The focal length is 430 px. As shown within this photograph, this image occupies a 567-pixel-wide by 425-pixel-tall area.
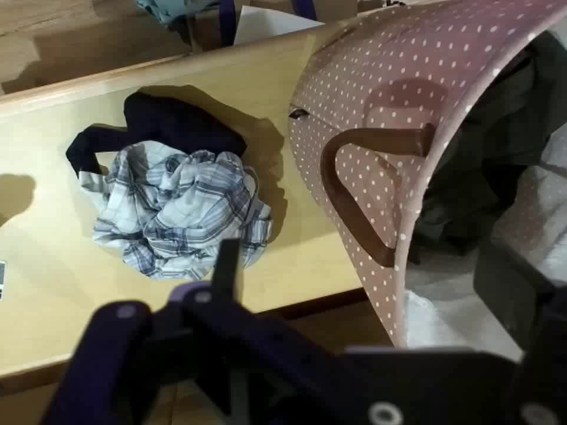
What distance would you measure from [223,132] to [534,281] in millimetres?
592

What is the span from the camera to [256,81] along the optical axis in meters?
0.70

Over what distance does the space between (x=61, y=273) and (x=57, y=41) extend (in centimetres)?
61.7

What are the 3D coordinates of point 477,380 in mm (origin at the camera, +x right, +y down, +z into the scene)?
(39, 34, 88)

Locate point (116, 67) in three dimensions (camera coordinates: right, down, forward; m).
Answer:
(-0.422, -0.366, 1.091)

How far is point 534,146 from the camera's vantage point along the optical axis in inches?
22.43

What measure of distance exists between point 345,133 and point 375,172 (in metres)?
0.05

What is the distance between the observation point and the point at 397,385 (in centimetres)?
8.4

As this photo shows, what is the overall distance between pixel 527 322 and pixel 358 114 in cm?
34.5

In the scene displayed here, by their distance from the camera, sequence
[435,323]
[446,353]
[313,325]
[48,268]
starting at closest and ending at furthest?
1. [446,353]
2. [435,323]
3. [48,268]
4. [313,325]

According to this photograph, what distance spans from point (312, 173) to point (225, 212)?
0.14 meters

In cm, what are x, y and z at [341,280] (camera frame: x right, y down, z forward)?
(11.4, 13.4, 85.4)

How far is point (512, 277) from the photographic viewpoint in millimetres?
137

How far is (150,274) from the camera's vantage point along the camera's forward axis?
27.79 inches

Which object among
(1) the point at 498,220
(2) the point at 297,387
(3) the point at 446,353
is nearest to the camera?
(2) the point at 297,387

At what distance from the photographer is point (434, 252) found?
643 millimetres

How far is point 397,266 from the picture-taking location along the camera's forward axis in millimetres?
325

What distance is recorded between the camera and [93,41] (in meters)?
1.07

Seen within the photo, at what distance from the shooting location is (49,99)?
2.244 feet

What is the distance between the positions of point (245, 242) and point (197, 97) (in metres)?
0.25

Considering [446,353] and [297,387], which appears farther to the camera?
[446,353]

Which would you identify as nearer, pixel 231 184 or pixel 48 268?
pixel 231 184

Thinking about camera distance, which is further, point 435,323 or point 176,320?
point 435,323
